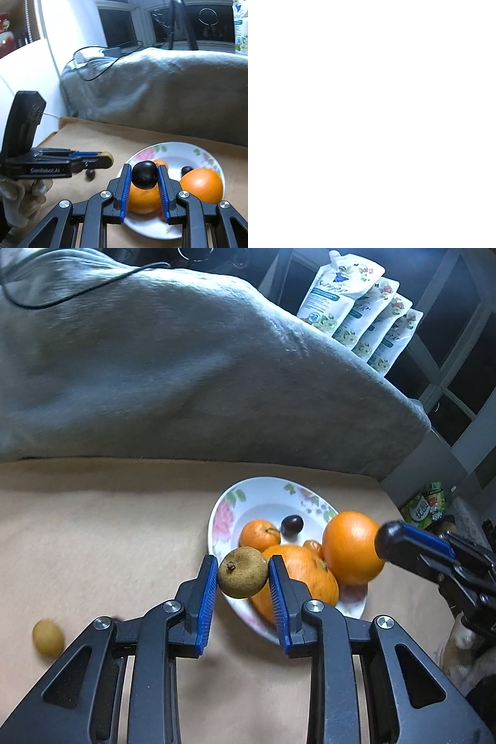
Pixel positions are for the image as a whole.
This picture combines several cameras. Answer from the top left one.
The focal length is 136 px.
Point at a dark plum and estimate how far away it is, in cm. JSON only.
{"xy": [144, 174], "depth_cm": 11.8}
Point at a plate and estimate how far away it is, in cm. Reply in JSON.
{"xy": [186, 149], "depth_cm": 24.8}
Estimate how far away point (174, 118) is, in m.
0.27
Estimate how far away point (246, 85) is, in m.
0.16
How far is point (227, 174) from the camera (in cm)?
20.3
